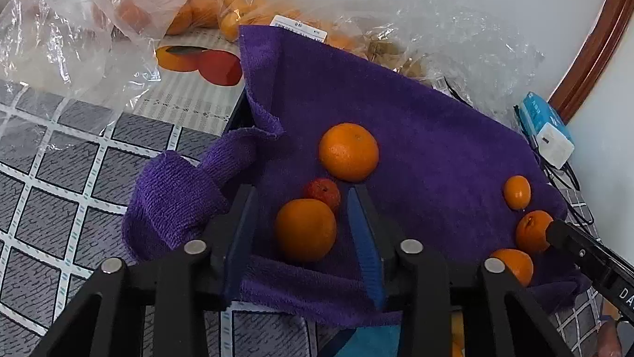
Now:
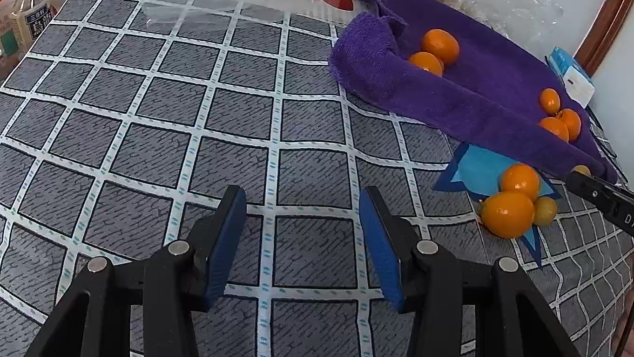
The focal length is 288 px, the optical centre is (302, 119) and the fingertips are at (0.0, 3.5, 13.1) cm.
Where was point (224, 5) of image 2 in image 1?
[45, 106]
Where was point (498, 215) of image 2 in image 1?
out of view
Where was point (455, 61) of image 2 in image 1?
[371, 173]
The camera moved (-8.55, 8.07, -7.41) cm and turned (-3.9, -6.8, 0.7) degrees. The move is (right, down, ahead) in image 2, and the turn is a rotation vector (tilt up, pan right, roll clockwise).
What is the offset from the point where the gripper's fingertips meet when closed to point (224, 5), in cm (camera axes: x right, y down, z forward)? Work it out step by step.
In image 1: (45, 106)
Lens distortion: too large to triangulate
Depth by eye ≈ 22.4 cm
Right of the camera ≈ -6.7 cm
Down from the camera ≈ -9.6 cm
Offset = (right, down, depth) − fingertips = (-6.7, -9.6, 22.4) − (0.0, 3.5, 13.1) = (-6.7, -13.1, 9.3) cm
Between the fingers? no
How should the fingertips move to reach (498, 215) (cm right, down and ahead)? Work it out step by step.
In image 1: out of view, so can't triangulate
Depth by eye ≈ 13.8 cm
Right of the camera ≈ 12.0 cm
Down from the camera ≈ 5.9 cm
Offset = (right, down, depth) − fingertips = (12.0, 5.9, 13.8) − (0.0, 3.5, 13.1) = (12.0, 2.4, 0.7) cm
Between the fingers? no
